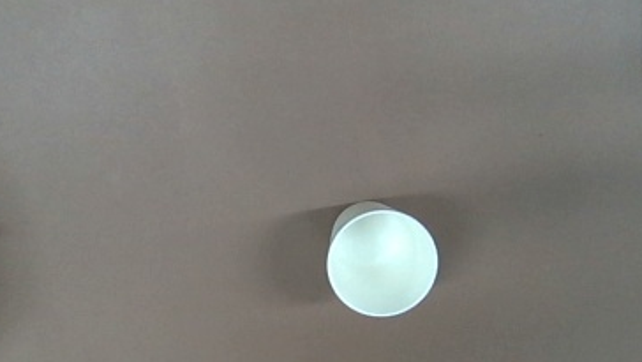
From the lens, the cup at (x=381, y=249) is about 515 mm away.
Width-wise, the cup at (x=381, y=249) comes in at 77 mm.
